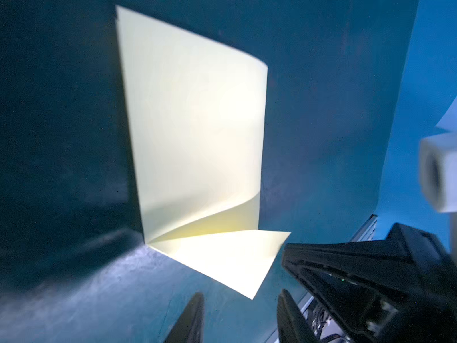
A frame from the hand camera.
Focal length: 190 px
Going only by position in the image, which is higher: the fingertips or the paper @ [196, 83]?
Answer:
the paper @ [196, 83]
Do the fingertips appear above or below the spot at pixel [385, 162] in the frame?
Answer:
below
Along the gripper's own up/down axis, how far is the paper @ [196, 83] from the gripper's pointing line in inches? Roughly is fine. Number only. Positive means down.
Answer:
-3
